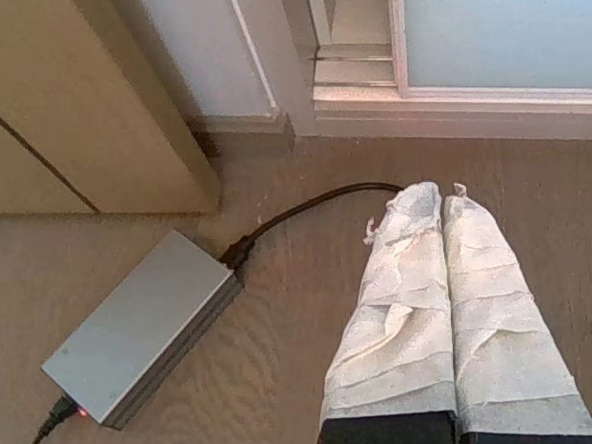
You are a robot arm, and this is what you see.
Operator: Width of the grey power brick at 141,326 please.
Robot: About 4.5 in.
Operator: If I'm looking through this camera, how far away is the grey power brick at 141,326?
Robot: Maybe 27.8 in.
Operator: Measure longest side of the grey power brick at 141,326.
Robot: Approximately 8.5 in.
